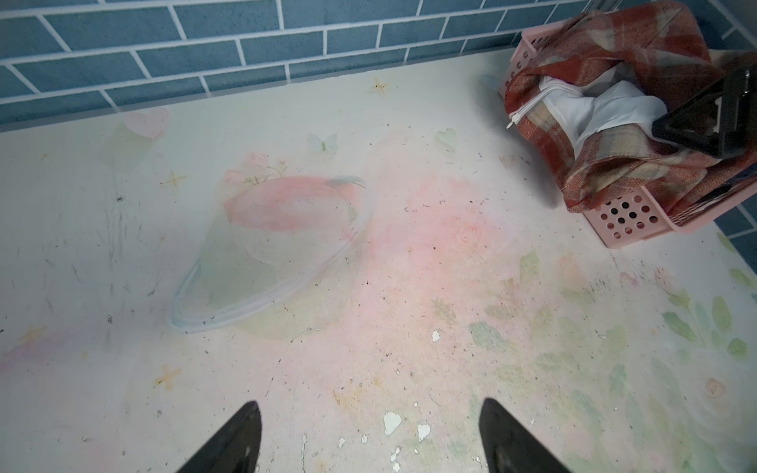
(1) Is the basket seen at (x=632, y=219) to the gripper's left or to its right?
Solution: Right
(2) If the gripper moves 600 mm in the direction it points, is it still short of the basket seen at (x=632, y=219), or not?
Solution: No
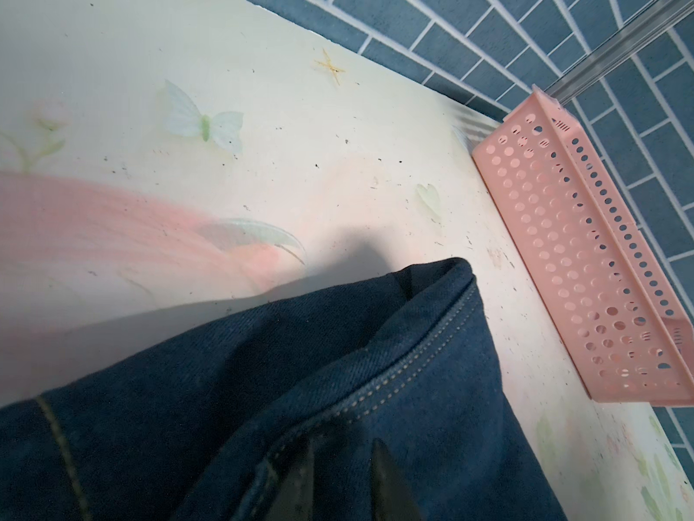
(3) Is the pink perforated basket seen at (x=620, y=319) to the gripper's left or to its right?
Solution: Right
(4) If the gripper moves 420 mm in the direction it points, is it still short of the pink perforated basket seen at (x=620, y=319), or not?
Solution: No
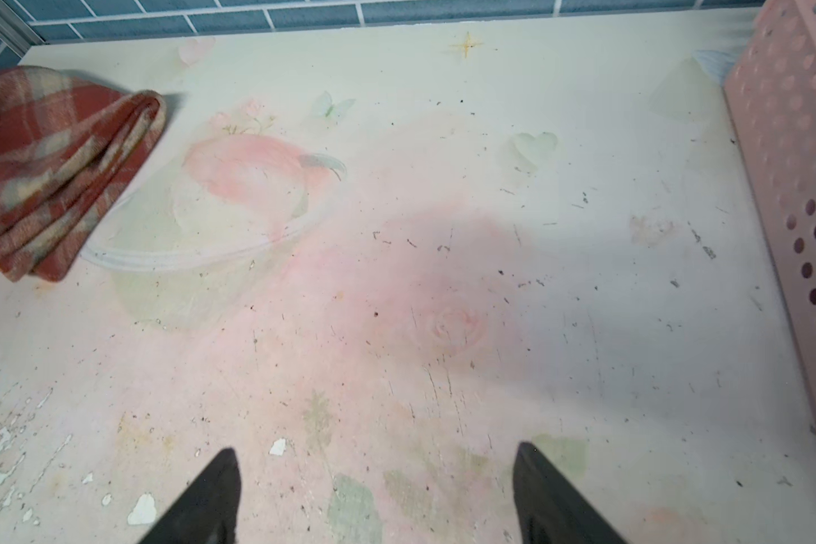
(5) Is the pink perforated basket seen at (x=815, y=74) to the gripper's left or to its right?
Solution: Right
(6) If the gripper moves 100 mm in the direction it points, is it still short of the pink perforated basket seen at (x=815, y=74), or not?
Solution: Yes
